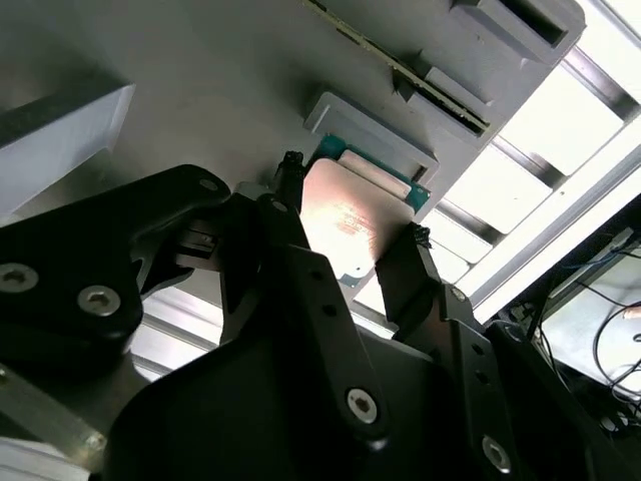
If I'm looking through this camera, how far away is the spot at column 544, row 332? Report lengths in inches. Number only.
48.4
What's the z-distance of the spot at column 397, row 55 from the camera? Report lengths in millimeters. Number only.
154
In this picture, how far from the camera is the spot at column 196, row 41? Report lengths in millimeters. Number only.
154
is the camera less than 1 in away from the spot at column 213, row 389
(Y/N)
N
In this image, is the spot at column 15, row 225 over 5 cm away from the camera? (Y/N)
Y
